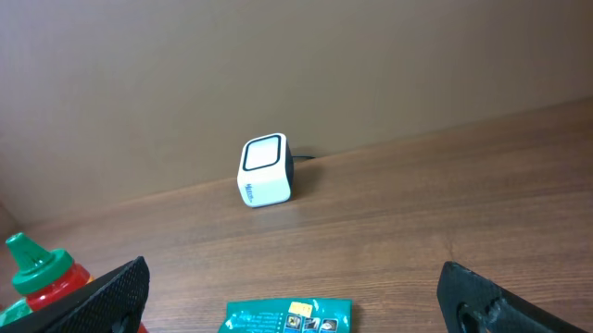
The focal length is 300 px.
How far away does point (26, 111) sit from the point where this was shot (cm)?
69.6 cm
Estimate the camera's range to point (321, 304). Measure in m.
0.281 m
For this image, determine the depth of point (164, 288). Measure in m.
0.414 m
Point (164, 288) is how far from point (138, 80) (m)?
0.427 m
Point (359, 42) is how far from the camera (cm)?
52.3 cm
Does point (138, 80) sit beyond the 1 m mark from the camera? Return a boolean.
false
